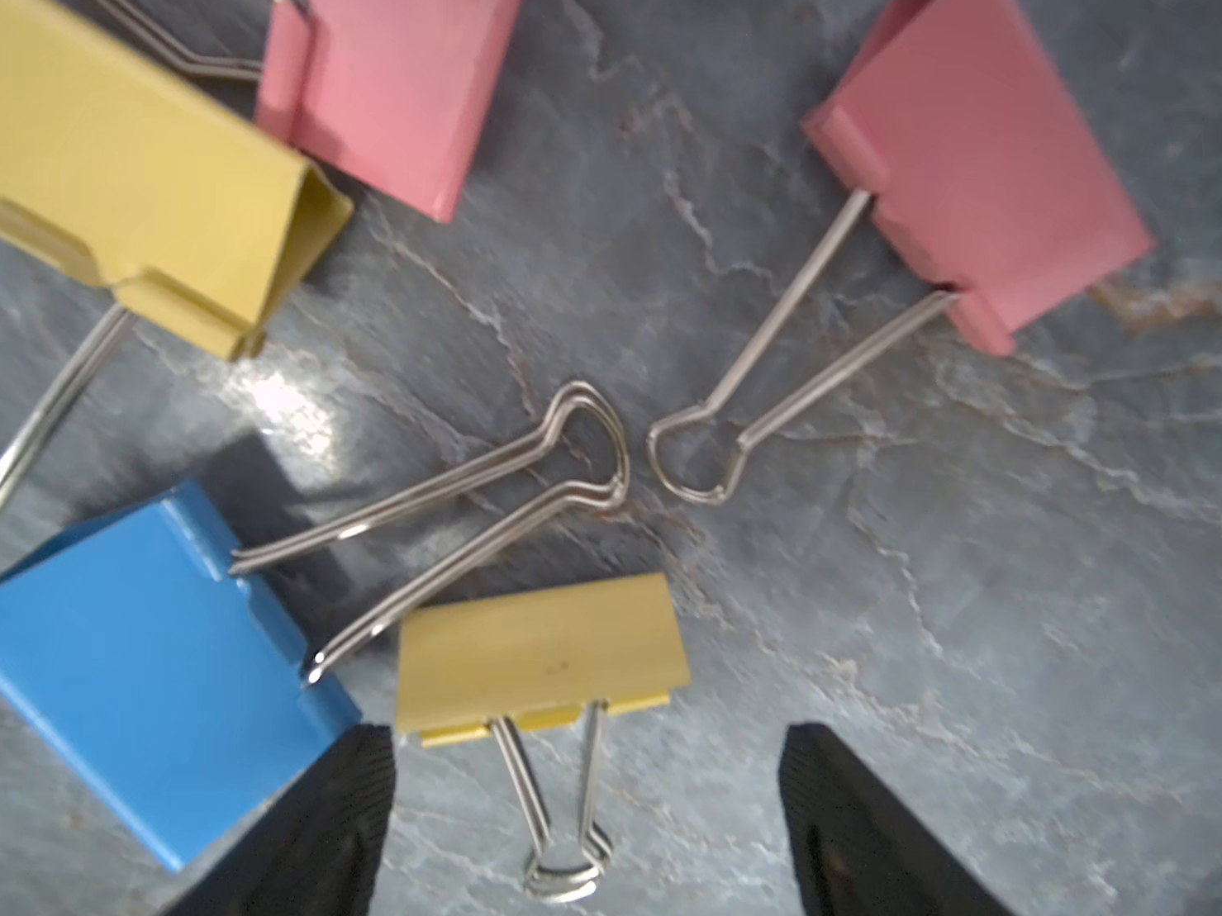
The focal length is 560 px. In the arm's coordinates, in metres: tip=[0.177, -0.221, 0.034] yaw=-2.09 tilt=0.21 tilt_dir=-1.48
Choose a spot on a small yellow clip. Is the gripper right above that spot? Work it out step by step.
Small yellow clip: at (541, 652)
Going straight down, the gripper lands at: (554, 649)
Error right in the picture ~ -0.003 m
Error up in the picture ~ 0.012 m
Picture right, in the arm's axes = (cos(yaw), sin(yaw)) = (cos(-2.09), sin(-2.09)) = (-0.496, -0.868)
Picture up, in the arm's axes = (-sin(yaw), cos(yaw)) = (0.868, -0.496)
Move = error right * picture right + error up * picture up = -0.003 * (-0.496, -0.868) + 0.012 * (0.868, -0.496) = (0.012, -0.003) m
Goal = tip + move = (0.177, -0.221) + (0.012, -0.003) = (0.189, -0.224) m
Length of the move = sqrt(0.012**2 + (-0.003)**2) = 0.012 m
Lined up (within 0.02 m)? 0.012 < 0.02, so yes
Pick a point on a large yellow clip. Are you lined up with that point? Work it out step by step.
Large yellow clip: at (66, 152)
Going straight down, the gripper lands at: (554, 649)
Error right in the picture ~ -0.058 m
Error up in the picture ~ 0.087 m
Picture right, in the arm's axes = (cos(yaw), sin(yaw)) = (cos(-2.09), sin(-2.09)) = (-0.496, -0.868)
Picture up, in the arm's axes = (-sin(yaw), cos(yaw)) = (0.868, -0.496)
Move = error right * picture right + error up * picture up = -0.058 * (-0.496, -0.868) + 0.087 * (0.868, -0.496) = (0.104, 0.007) m
Goal = tip + move = (0.177, -0.221) + (0.104, 0.007) = (0.281, -0.214) m
Length of the move = sqrt(0.104**2 + 0.007**2) = 0.104 m
Lined up (within 0.02 m)? 0.104 >= 0.02, so no
